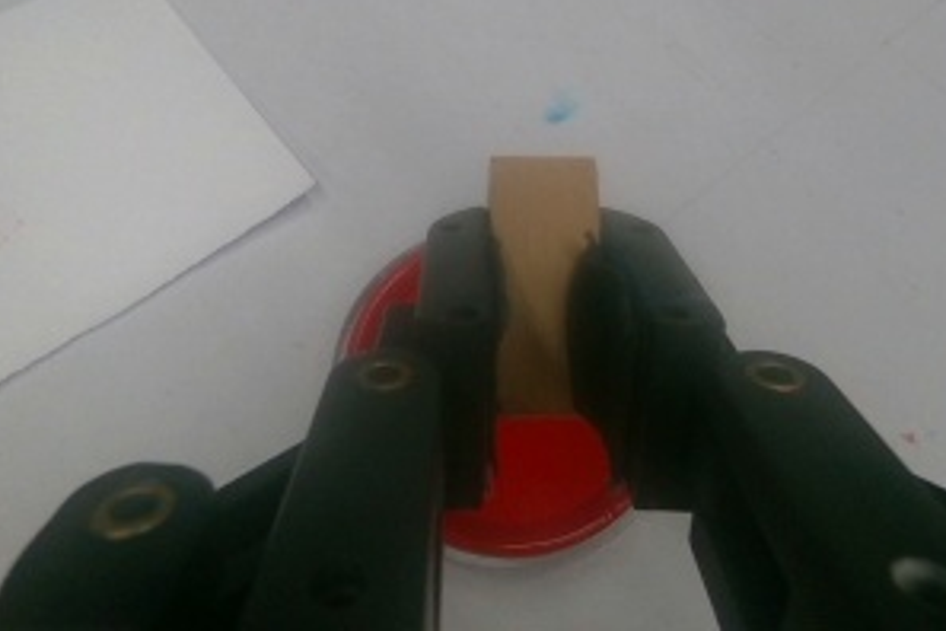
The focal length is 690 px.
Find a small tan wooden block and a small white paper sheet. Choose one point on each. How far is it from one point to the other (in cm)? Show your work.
Small tan wooden block: pixel (543, 189), depth ≈ 11.2 cm
Small white paper sheet: pixel (46, 160), depth ≈ 18.2 cm
Offset in the image plane ≈ 12.6 cm
Depth offset = 18.2 - 11.2 = 7.0 cm
Distance = √(offset in the image plane² + depth offset²) = √(12.6² + 7.0²) = 14.4 cm
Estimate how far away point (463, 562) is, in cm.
15.4
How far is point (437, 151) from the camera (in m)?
0.198
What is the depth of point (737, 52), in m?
0.229
